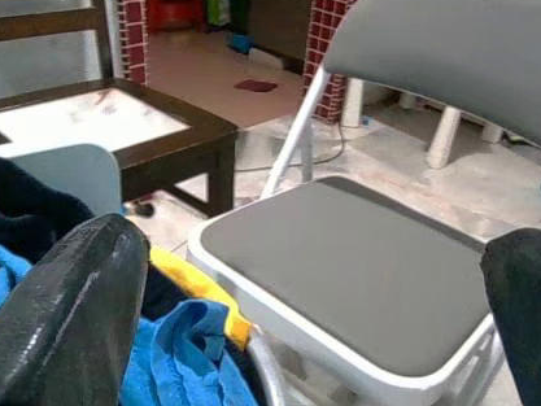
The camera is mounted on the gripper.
(1) depth from camera for point (266,252)
I need it in millimeters. Just the number.
Solution: 701
(2) Given point (358,279) and point (405,358), return the one farther from the camera.
Solution: point (358,279)
(3) Which object has the greater depth, point (168,323) or point (256,269)?
Solution: point (256,269)
(4) i need the depth for point (289,291)
I need it in millimeters. Just the number.
Solution: 630
(5) Determine whether point (236,261) is positioned at a distance of less than 500mm from the camera. Yes or no?
Solution: No.
(6) Give an estimate of the distance between point (168,323) and point (289,291). I need it in millimeters. Just the number.
Solution: 401
(7) Straight-line distance, point (236,261) to point (266,252) in millimeters? Just the number.
Solution: 47
(8) Please estimate how far point (358,279) lies from point (405,358). I need it in millimeters. Just the number.
Solution: 138
